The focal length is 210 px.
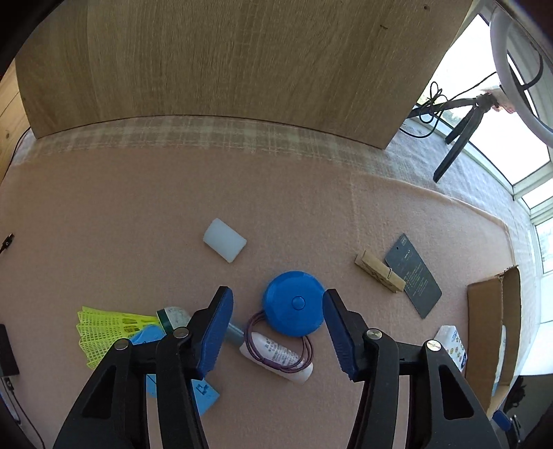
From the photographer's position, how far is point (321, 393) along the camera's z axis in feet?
0.47

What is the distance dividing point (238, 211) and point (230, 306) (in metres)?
0.09

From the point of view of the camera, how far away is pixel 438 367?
0.05 m

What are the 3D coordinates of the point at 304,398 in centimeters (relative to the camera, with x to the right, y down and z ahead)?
(2.3, 13.6, 13.9)

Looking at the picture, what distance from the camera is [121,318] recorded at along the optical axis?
0.339 ft

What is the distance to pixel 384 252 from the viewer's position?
0.649ft

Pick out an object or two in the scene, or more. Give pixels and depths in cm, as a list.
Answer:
- round blue plastic tape-measure case (293, 303): 14.9 cm
- blue block (204, 397): 11.2 cm
- shuttlecock (114, 328): 9.3 cm

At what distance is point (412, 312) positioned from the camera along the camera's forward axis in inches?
7.29

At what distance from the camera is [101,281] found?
0.13m

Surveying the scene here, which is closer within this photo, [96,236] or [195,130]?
[96,236]

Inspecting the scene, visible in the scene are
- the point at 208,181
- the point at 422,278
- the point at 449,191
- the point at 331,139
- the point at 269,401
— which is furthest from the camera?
the point at 449,191

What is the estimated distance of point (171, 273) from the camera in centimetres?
14.9

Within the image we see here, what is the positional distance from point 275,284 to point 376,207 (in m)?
0.14

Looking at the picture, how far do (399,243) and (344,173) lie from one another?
9.7 cm

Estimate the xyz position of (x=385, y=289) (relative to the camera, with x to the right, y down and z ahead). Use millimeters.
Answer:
(106, 53, 185)

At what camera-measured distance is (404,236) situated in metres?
0.21

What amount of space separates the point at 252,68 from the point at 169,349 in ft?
0.74

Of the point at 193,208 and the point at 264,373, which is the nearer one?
the point at 264,373
